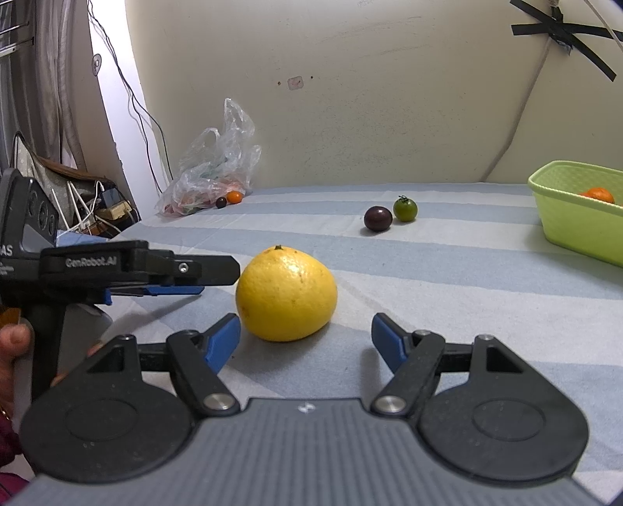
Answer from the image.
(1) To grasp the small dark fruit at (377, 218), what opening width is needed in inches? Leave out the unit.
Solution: 1.1
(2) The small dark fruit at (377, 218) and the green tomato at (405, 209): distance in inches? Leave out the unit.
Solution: 1.4
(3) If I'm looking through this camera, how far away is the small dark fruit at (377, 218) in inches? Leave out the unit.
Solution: 11.6
